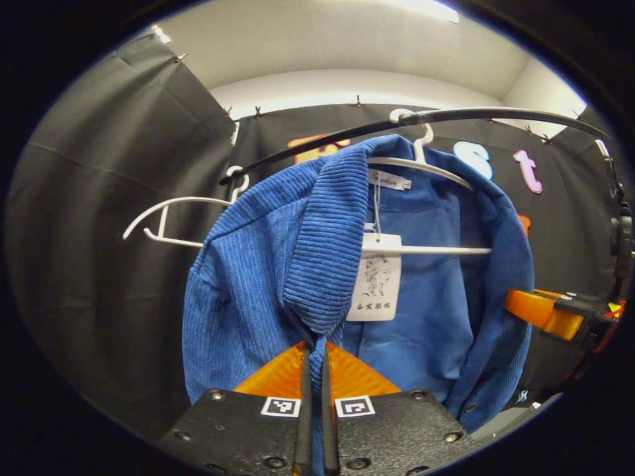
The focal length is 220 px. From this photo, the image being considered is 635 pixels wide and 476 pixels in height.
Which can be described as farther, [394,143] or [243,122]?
[243,122]

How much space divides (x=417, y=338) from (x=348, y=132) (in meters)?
0.318

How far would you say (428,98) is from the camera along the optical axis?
1.217 metres

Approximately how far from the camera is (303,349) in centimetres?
12.0

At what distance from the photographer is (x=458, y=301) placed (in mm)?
191

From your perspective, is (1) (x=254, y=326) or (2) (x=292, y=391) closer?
(2) (x=292, y=391)

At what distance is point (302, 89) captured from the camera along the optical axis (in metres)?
1.361

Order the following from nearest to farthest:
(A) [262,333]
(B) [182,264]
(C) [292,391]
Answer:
(C) [292,391] < (A) [262,333] < (B) [182,264]

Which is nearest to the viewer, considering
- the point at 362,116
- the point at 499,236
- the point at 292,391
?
the point at 292,391

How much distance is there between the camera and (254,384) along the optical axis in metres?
0.078

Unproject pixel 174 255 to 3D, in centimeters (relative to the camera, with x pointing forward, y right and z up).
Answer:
(63.1, -51.1, -6.9)

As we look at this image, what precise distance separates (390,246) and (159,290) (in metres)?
0.715

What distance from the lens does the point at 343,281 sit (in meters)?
0.122

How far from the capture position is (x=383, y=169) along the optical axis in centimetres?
20.0

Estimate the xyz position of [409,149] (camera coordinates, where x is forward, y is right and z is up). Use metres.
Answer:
(0.200, 0.101, 0.111)

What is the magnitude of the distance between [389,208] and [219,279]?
0.167 meters

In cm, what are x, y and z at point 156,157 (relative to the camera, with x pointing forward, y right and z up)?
(50.5, -53.7, 30.7)

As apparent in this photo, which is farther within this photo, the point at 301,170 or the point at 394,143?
the point at 394,143

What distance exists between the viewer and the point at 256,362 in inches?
5.26

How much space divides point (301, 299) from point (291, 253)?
1.36 inches

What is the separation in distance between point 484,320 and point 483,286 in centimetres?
4.8

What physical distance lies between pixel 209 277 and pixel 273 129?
111.2 centimetres

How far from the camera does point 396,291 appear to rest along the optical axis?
186mm
